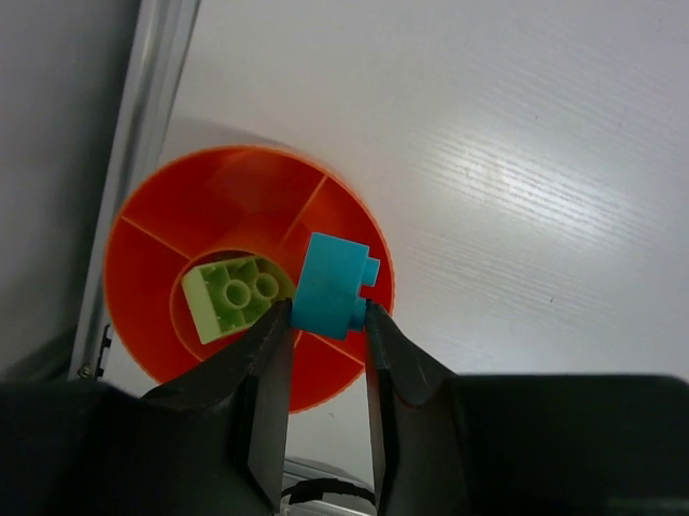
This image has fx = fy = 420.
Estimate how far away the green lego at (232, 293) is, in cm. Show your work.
Real span ≈ 4.4 cm
Endpoints: (190, 308), (287, 275)
Apparent span = √((287 - 190)² + (308 - 275)²) = 102 px
Depth = focal length × real span / apparent span = 420 × 4.4 / 102 = 18.1 cm
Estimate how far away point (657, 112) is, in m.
0.279
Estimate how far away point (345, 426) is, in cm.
34.4
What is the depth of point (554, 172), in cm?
28.9
